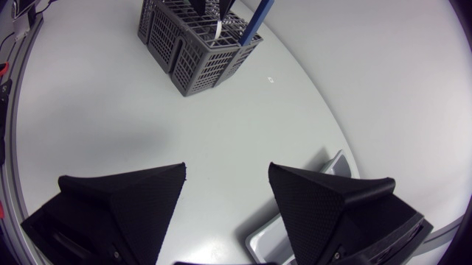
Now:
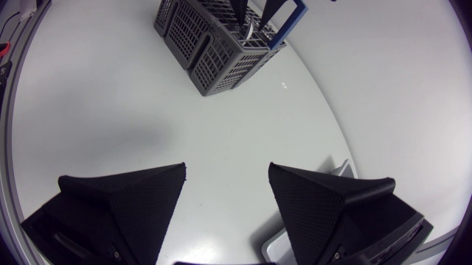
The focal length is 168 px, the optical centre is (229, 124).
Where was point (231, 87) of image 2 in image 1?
[212, 85]
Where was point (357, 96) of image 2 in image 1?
[350, 85]
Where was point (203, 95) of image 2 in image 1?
[184, 95]
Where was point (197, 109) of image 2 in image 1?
[178, 109]
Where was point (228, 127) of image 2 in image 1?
[209, 124]
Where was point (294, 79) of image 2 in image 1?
[282, 73]
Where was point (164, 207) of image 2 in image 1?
on the gripper
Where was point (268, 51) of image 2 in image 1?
[239, 47]
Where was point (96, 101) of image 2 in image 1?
[88, 109]
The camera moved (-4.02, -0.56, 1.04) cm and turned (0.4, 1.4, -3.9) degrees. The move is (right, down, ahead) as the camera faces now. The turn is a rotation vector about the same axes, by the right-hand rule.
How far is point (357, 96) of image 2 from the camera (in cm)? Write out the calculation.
Match in image 1: (350, 85)
Lens distortion: too large to triangulate
Depth ≈ 49.9 cm
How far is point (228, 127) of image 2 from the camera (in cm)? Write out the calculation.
Match in image 1: (209, 124)
Lens distortion: small
Corrected for the turn = (209, 124) rotated by (-0.4, -1.4, 3.9) degrees = (205, 124)
Disparity in x = 205 - 228 = -23 px
Pixels from centre = 205 - 229 = -24 px
Depth = (focal length × move right - pixels from centre × move ahead) / disparity = (168 × (-4.02) - (-24) × 1.04) / (-23) = (-675.36 - (-24.96)) / (-23) = -650.4 / (-23) = 28.3 cm
